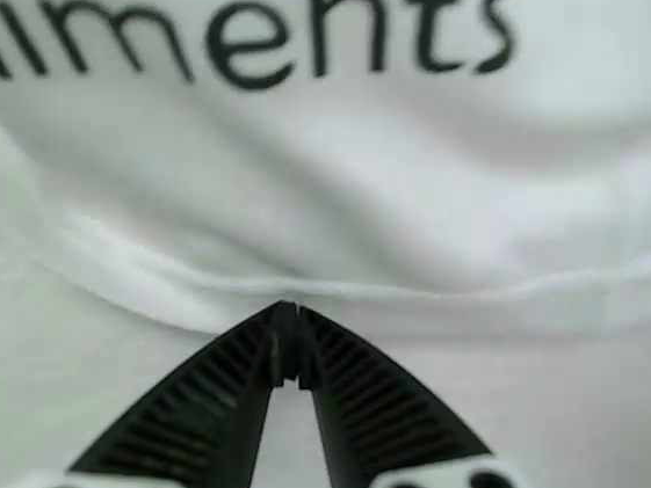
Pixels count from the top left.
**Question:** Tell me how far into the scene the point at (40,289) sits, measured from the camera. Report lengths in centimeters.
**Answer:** approx. 15.6 cm

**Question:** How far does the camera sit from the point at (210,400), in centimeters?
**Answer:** approx. 9.8 cm

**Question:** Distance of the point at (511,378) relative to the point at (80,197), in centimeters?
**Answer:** approx. 13.3 cm

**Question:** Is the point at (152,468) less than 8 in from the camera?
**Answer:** yes

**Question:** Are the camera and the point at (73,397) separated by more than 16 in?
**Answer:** no

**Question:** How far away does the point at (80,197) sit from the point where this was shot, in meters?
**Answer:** approx. 0.146 m

